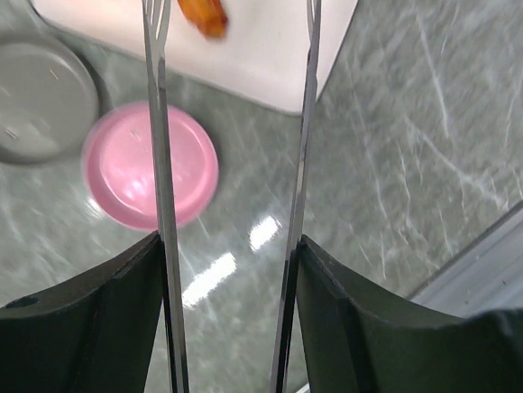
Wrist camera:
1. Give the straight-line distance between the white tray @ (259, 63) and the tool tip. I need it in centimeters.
21.2
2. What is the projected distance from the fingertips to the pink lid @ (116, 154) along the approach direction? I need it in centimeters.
14.6
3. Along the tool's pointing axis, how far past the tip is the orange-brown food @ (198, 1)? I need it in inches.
8.6
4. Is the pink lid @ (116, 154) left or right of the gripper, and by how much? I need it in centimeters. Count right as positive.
-11.0
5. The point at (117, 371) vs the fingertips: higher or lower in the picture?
lower
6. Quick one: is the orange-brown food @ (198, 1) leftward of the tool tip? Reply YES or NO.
YES
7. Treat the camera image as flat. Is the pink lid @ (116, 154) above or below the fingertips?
above
